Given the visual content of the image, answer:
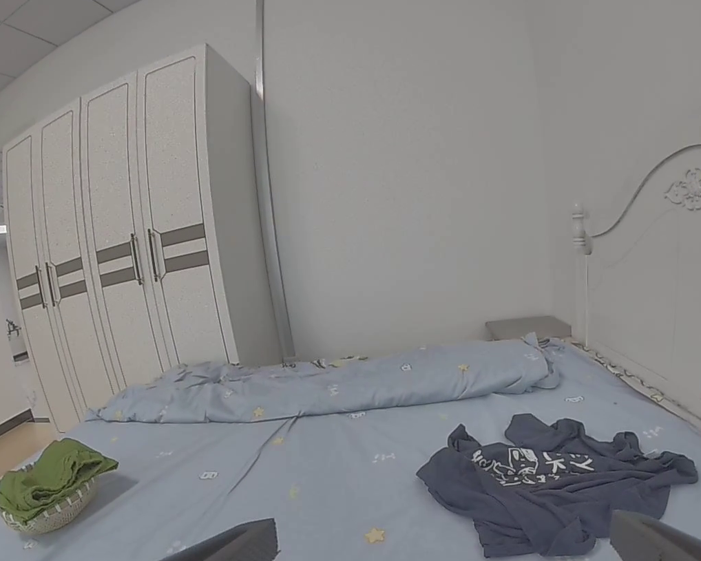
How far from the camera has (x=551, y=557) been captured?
13.29 inches

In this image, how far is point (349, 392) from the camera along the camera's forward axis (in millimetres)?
1007

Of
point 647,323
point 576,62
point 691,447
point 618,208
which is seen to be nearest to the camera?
point 691,447

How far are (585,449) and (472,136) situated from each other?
1.734 m

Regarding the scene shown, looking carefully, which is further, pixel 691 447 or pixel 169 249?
pixel 169 249

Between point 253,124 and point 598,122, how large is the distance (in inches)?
68.95

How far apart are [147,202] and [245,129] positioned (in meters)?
0.652

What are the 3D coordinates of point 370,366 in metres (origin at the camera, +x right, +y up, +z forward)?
(0.061, -0.276, 1.136)

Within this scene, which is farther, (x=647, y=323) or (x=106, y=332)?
(x=106, y=332)

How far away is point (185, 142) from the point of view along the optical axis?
1593mm

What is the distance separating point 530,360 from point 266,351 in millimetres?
1404

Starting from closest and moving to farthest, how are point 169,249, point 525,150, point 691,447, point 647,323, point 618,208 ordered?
point 691,447 < point 647,323 < point 618,208 < point 169,249 < point 525,150

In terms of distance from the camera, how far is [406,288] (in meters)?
1.980

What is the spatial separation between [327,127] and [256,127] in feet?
1.342

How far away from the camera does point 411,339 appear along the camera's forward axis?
6.513 feet

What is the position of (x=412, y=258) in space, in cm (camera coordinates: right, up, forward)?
(33.3, 12.5, 196.2)

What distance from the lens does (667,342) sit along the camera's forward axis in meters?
0.693

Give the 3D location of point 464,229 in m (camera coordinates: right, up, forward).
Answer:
(0.610, 0.291, 1.898)

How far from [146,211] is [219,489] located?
141.8cm

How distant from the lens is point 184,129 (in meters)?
1.590

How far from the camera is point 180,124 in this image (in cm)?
159.2

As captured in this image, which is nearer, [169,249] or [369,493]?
[369,493]

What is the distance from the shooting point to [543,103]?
166.7 centimetres
